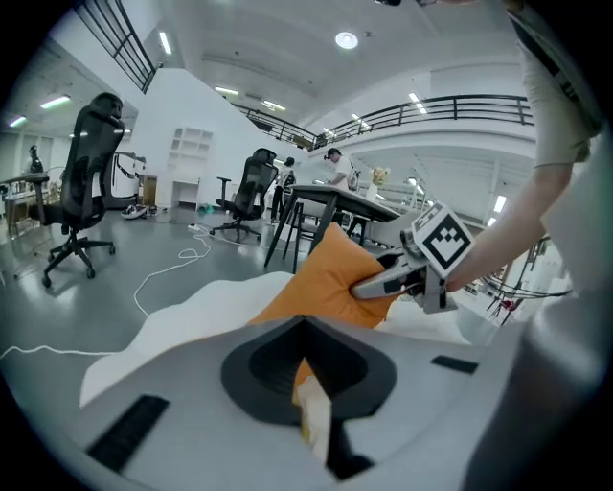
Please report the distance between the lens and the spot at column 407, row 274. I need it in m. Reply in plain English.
The distance from the camera to the spot at column 407, row 274 comes out to 0.18 meters.
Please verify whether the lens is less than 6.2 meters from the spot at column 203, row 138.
Yes.
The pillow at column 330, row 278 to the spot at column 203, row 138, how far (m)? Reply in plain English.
distance from the pillow at column 330, row 278 to the spot at column 203, row 138 is roughly 4.24 meters
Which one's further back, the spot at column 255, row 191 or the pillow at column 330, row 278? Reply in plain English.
Between the spot at column 255, row 191 and the pillow at column 330, row 278, the greater distance from the camera belongs to the spot at column 255, row 191.
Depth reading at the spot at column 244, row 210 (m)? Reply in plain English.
Looking through the camera, the spot at column 244, row 210 is about 1.59 meters away.
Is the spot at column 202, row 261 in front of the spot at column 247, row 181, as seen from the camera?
Yes.
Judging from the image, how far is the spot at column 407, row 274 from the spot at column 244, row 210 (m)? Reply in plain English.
In the real scene, the spot at column 407, row 274 and the spot at column 244, row 210 are separated by 1.71 meters, point to point.
